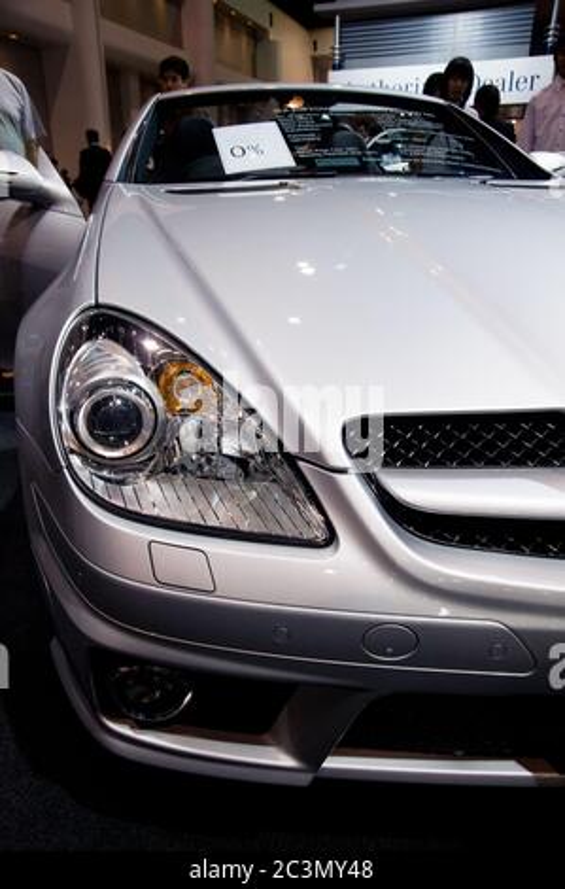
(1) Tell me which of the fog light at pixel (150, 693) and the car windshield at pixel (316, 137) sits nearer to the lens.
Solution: the fog light
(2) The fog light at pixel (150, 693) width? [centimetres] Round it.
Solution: 14cm
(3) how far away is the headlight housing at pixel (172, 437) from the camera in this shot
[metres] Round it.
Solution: 1.50m
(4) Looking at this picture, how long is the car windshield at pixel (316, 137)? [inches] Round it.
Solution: 45in
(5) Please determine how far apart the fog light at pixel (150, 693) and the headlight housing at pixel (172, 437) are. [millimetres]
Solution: 436mm
